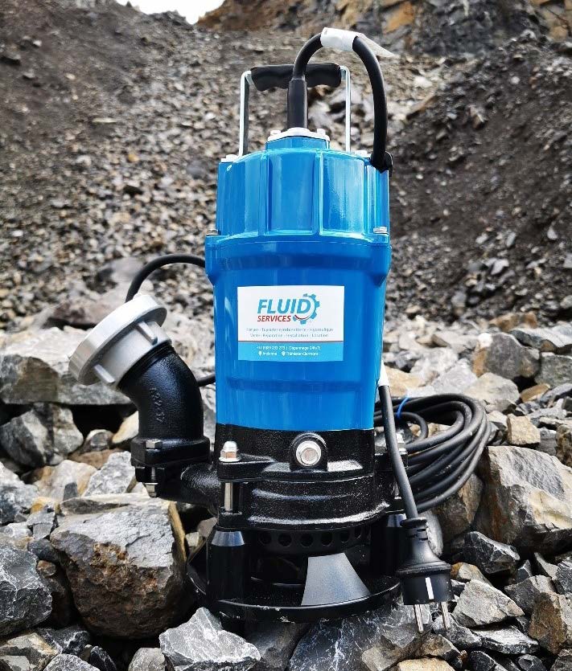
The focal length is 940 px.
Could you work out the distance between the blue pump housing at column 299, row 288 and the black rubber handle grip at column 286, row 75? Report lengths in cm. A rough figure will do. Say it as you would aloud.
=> Twenty-one centimetres
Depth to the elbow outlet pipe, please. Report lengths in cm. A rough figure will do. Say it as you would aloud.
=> Seventy-eight centimetres
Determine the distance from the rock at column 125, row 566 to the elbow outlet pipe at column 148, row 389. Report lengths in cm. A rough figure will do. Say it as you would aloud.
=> Fifteen centimetres
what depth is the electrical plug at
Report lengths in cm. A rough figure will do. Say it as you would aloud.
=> Sixty-seven centimetres
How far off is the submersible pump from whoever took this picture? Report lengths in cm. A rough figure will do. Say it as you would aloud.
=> Seventy-one centimetres
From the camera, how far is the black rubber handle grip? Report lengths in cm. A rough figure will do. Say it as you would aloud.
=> Eighty centimetres
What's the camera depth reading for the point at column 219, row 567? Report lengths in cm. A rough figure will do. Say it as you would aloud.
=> Sixty-nine centimetres
